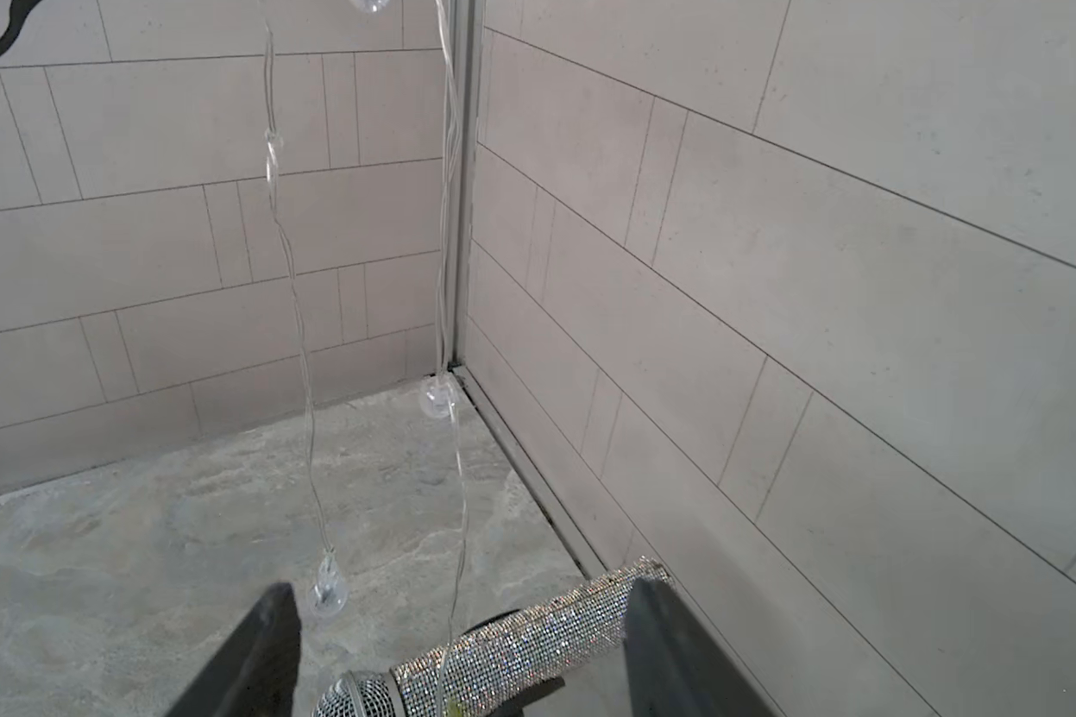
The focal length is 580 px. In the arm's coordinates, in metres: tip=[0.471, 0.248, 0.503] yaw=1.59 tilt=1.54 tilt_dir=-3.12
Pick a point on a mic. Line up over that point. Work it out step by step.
Mic: at (377, 709)
Spot straight below the gripper: below the image
Gap right in the image: about -0.027 m
Gap up in the image: about 0.099 m
Image right, in the arm's axes = (cos(yaw), sin(yaw)) = (cos(1.59), sin(1.59)) = (-0.019, 1.000)
Image up, in the arm's axes = (-sin(yaw), cos(yaw)) = (-1.000, -0.019)
Move = gap right * image right + gap up * image up = -0.027 * (-0.019, 1.000) + 0.099 * (-1.000, -0.019) = (-0.098, -0.029) m
Goal = tip + move = (0.471, 0.248) + (-0.098, -0.029) = (0.373, 0.219) m
Distance to move = sqrt((-0.098)^2 + (-0.029)^2) = 0.102 m
Lined up to begin with (within 0.02 m)? 0.102 >= 0.02, so no
